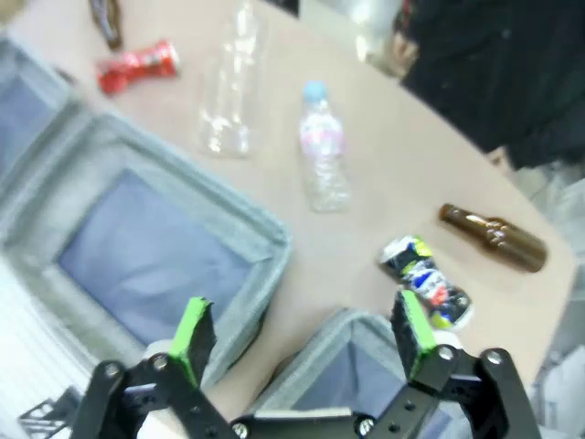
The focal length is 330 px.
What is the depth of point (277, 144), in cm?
44.1
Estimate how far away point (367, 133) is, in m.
0.461
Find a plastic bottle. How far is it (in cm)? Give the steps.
Pixel: (322, 130)
Edges: (300, 149), (344, 144)
Apparent span = √((344 − 300)² + (149 − 144)²) = 44 px
True span ≈ 5.6 cm
Distance = focal length × true span / apparent span = 330 × 5.6 / 44 = 42.0 cm
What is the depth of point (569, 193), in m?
1.345
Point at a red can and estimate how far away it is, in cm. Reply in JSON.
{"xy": [157, 59], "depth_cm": 40.4}
